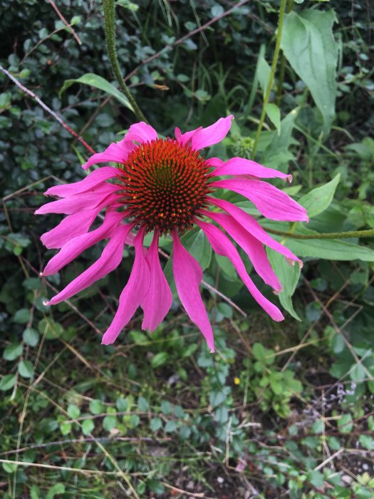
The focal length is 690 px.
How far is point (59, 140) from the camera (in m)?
0.41
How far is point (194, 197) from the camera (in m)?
0.32
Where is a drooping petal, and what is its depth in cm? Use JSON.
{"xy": [191, 289], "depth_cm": 29.6}
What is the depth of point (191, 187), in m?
0.32
